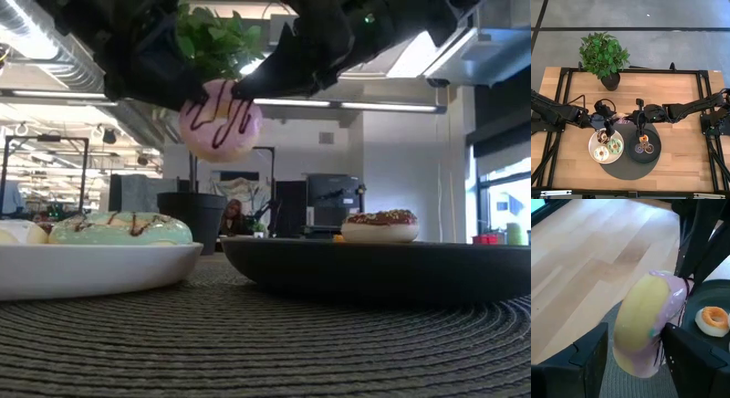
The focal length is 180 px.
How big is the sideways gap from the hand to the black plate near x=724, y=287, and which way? 179mm right.
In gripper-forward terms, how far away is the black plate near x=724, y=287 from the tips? 203mm.
